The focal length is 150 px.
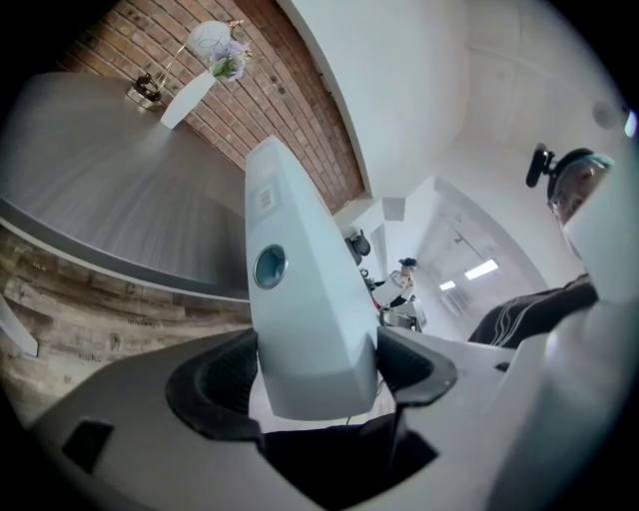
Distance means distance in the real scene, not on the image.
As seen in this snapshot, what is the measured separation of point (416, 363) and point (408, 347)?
0.010 m

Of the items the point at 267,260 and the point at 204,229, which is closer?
the point at 267,260

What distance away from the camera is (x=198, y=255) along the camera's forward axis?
0.573 feet

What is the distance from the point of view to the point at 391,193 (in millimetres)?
1277

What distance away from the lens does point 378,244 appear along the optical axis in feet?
8.295

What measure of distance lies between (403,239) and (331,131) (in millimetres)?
2364

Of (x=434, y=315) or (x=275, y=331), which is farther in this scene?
(x=434, y=315)

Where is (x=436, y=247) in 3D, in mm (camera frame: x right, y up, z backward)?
(3298, 233, -3595)

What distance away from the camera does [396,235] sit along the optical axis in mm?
2246

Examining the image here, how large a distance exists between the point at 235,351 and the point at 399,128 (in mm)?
1424

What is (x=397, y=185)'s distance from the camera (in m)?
1.269

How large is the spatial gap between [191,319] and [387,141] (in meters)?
1.770

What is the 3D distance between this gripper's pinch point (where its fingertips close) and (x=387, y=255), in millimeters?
2919

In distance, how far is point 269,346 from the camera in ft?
0.311

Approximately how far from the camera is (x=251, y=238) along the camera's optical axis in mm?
127

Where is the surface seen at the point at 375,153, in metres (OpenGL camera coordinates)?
(0.417, 0.749, -0.942)

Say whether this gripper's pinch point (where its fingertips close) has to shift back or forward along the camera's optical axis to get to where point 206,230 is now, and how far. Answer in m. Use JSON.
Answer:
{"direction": "forward", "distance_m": 0.110}

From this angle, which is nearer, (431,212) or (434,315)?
(431,212)

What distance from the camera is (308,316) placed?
93 mm

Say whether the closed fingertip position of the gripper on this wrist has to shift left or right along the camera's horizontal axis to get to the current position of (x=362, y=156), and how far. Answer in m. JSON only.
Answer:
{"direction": "right", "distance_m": 0.300}

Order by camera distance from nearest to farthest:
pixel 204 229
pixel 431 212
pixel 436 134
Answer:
pixel 204 229, pixel 436 134, pixel 431 212

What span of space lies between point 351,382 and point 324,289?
5.9 centimetres

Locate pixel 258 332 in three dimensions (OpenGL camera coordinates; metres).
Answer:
(-0.045, -0.057, -0.099)

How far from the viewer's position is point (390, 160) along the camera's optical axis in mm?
1046

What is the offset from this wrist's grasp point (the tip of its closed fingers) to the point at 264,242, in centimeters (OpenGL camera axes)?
(-5.3, 6.4, -1.1)

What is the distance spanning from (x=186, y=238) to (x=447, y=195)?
199.3 cm

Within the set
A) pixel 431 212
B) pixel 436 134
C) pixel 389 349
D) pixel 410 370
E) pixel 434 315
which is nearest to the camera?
pixel 410 370
